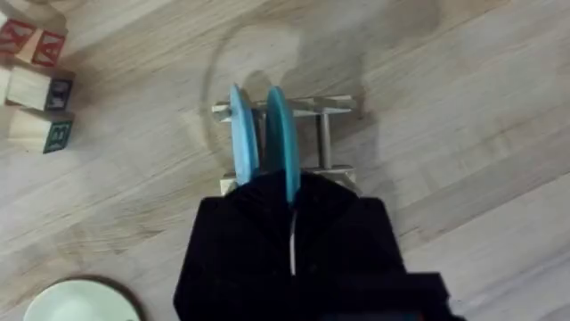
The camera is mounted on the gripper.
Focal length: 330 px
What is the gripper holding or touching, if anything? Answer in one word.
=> Plate
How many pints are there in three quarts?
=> There are six pints in three quarts.
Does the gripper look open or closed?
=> Closed on a plate
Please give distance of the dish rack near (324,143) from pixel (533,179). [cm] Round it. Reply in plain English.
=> Straight line: 22 centimeters.
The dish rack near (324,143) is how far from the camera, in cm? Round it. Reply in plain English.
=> 31 centimeters.
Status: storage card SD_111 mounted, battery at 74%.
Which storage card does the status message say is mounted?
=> SD_111
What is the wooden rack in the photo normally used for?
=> It is normally used for holding plates upright.
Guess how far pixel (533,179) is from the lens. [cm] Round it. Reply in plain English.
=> It's 33 centimeters away.
